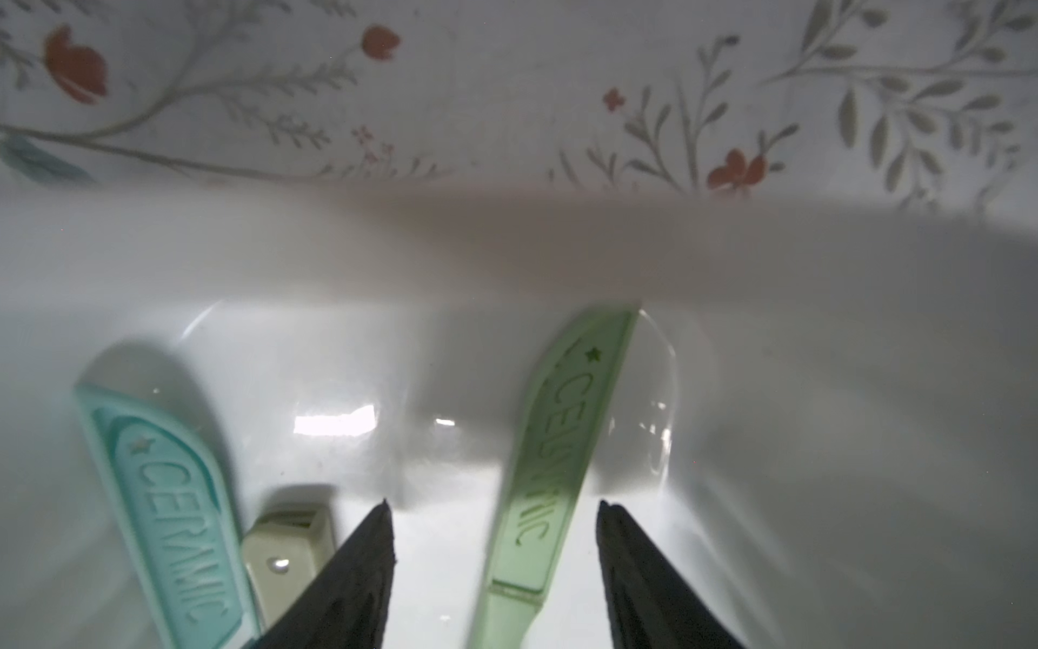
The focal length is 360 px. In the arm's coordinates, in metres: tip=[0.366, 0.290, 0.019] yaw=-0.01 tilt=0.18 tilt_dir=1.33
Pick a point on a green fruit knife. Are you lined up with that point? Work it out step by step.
Green fruit knife: at (556, 449)
Going straight down, the gripper lands at: (504, 515)
Offset right in the image ≈ 0.013 m
Offset up in the image ≈ 0.019 m
Image right, in the arm's axes = (cos(yaw), sin(yaw)) = (cos(-0.01), sin(-0.01)) = (1.000, -0.010)
Image up, in the arm's axes = (-sin(yaw), cos(yaw)) = (0.010, 1.000)
Move = offset right × image right + offset up × image up = 0.013 × (1.000, -0.010) + 0.019 × (0.010, 1.000) = (0.013, 0.019) m
New position = tip + move = (0.366, 0.290) + (0.013, 0.019) = (0.379, 0.309) m
Length of the move = √(0.013² + 0.019²) = 0.023 m
Lined up (within 0.02 m)? 0.023 ≥ 0.02, so no
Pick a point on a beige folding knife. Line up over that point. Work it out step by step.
Beige folding knife: at (292, 538)
Going straight down, the gripper lands at: (504, 515)
Offset right in the image ≈ -0.054 m
Offset up in the image ≈ -0.002 m
Image right, in the arm's axes = (cos(yaw), sin(yaw)) = (cos(-0.01), sin(-0.01)) = (1.000, -0.010)
Image up, in the arm's axes = (-sin(yaw), cos(yaw)) = (0.010, 1.000)
Move = offset right × image right + offset up × image up = -0.054 × (1.000, -0.010) + (-0.002) × (0.010, 1.000) = (-0.054, -0.001) m
New position = tip + move = (0.366, 0.290) + (-0.054, -0.001) = (0.312, 0.289) m
Length of the move = √((-0.054)² + (-0.001)²) = 0.054 m
Lined up to begin with (within 0.02 m)? 0.054 ≥ 0.02, so no
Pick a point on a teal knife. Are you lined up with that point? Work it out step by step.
Teal knife: at (162, 505)
Going straight down, the gripper lands at: (504, 515)
Offset right in the image ≈ -0.080 m
Offset up in the image ≈ 0.012 m
Image right, in the arm's axes = (cos(yaw), sin(yaw)) = (cos(-0.01), sin(-0.01)) = (1.000, -0.010)
Image up, in the arm's axes = (-sin(yaw), cos(yaw)) = (0.010, 1.000)
Move = offset right × image right + offset up × image up = -0.080 × (1.000, -0.010) + 0.012 × (0.010, 1.000) = (-0.080, 0.013) m
New position = tip + move = (0.366, 0.290) + (-0.080, 0.013) = (0.286, 0.303) m
Length of the move = √((-0.080)² + 0.013²) = 0.081 m
Lined up (within 0.02 m)? 0.081 ≥ 0.02, so no
